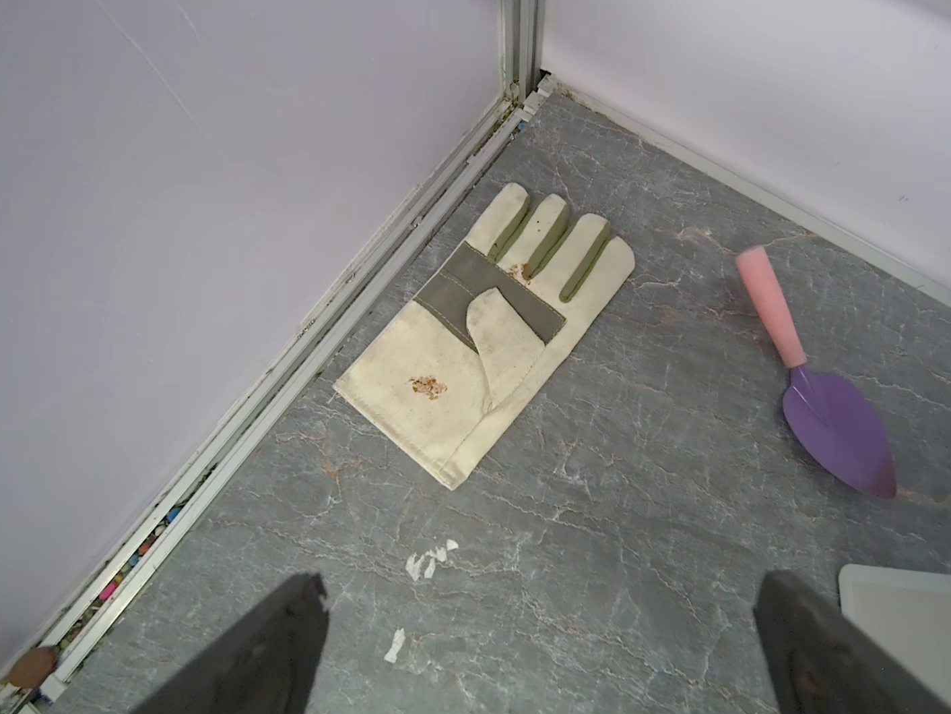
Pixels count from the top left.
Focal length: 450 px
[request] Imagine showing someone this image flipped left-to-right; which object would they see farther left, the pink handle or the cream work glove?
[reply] the pink handle
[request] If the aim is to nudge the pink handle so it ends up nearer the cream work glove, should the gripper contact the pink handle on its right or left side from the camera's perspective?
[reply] right
